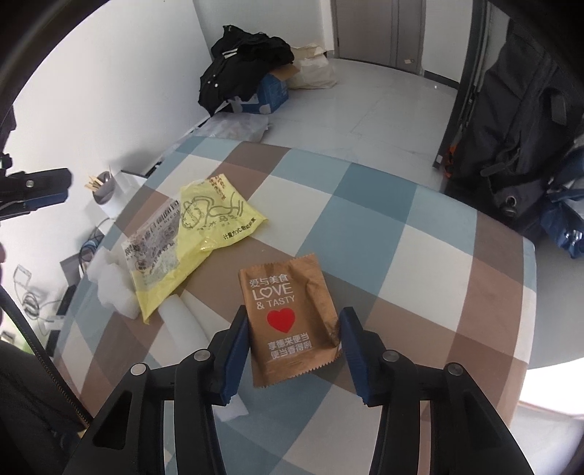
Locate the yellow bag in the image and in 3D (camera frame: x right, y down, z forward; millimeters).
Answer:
(204, 234), at (-70, -15, 159)

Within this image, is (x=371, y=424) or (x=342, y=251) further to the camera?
(x=342, y=251)

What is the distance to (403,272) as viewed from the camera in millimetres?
143

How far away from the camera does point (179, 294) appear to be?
158 mm

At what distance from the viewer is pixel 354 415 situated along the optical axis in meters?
0.107

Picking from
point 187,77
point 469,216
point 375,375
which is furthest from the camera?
point 187,77

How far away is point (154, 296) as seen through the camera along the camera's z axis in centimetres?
14.6

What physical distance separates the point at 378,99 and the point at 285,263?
1404mm

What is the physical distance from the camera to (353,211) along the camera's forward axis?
170mm

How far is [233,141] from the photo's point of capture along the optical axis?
236 mm

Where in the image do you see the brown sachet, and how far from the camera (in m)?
(288,317), 0.113 m

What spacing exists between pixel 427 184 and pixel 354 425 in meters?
0.837

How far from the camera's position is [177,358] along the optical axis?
0.135 metres

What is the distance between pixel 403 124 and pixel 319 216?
109.1 cm

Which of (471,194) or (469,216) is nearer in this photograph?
(469,216)

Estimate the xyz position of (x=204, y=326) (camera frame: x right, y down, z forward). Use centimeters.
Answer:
(-6.6, 5.2, 14.4)

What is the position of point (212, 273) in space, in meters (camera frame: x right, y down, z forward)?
(-0.065, 0.015, 0.162)

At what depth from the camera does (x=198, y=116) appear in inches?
36.76

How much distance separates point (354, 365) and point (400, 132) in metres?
1.103
